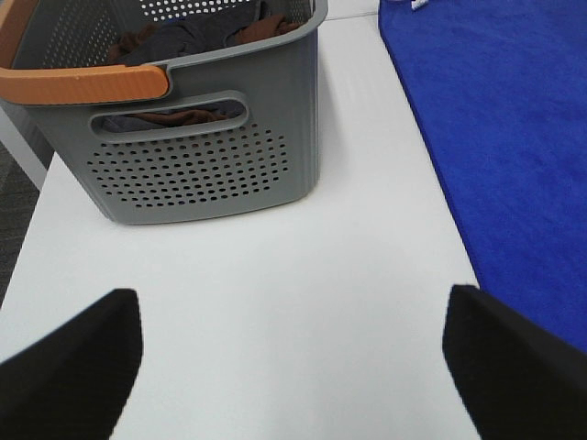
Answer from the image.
| end effector advance needed to reach the orange handle at [108, 82] | 21.6 cm |
| distance, fingertips to the basket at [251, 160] | 29.3 cm |
| in-plane offset from the gripper's centerline to the orange handle at [108, 82] | 12.0 cm to the left and 3.7 cm up |
